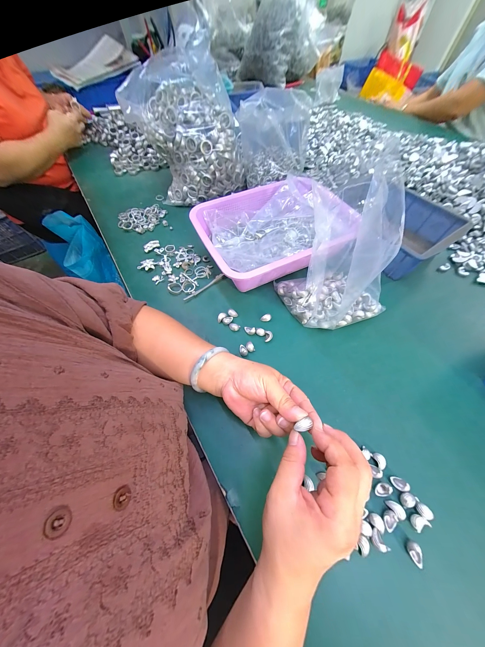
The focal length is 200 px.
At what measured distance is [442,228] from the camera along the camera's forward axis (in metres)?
0.434

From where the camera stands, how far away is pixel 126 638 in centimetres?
11.3

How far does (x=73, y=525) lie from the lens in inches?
4.94

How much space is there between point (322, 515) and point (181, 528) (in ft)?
0.373

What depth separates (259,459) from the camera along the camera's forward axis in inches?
10.67

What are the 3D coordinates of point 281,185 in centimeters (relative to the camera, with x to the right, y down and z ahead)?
(8.5, -30.5, 45.5)

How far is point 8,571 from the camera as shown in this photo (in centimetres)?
10.1

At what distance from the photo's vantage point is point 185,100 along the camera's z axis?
40.9 centimetres

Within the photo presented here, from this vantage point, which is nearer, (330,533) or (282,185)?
(330,533)

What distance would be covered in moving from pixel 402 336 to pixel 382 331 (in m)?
0.034

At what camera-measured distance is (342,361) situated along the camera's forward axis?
1.121 feet

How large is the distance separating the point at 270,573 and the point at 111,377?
20.2cm

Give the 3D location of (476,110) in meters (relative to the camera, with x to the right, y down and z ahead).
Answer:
(0.826, -0.749, 0.724)

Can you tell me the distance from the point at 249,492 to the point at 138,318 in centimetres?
27.0

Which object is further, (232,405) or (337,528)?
(232,405)

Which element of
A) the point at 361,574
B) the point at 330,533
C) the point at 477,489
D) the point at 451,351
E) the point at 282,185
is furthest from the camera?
the point at 282,185

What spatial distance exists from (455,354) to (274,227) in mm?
400

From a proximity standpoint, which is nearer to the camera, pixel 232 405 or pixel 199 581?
pixel 199 581

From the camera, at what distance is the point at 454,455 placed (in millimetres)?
272

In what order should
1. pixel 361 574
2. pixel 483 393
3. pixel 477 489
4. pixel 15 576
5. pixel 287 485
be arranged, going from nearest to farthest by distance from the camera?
pixel 15 576 < pixel 287 485 < pixel 361 574 < pixel 477 489 < pixel 483 393

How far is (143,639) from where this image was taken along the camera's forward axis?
0.384ft

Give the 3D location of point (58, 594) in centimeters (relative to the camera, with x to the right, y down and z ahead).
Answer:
(-9.7, 14.3, 10.8)

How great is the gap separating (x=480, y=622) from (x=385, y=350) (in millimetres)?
291
